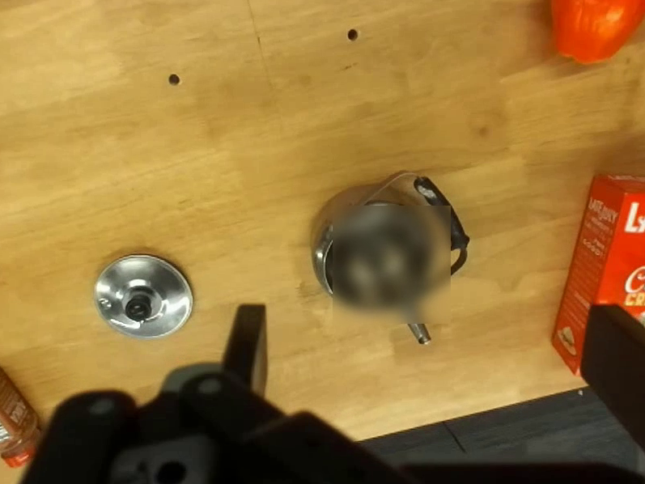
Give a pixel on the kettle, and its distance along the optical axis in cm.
<387, 252>, 54.3 cm
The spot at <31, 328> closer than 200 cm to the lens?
yes
